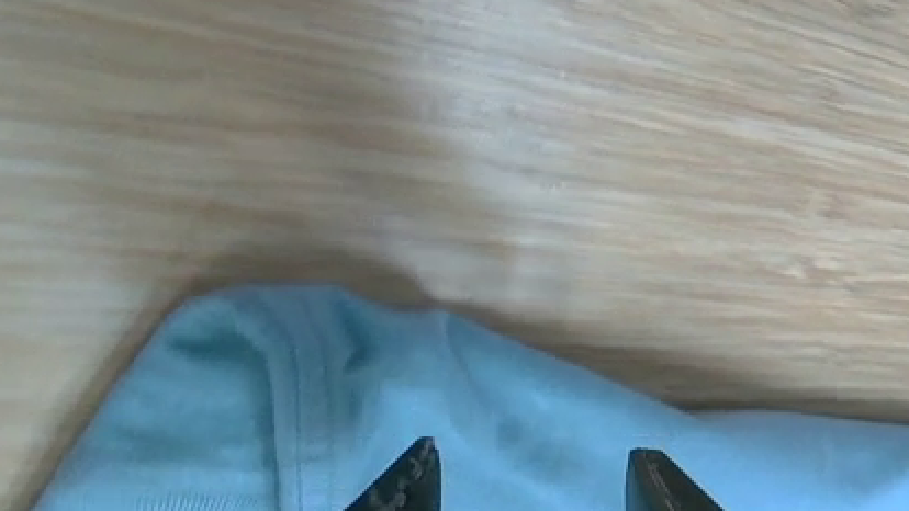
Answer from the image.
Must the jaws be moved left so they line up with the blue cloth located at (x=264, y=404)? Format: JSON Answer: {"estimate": true}
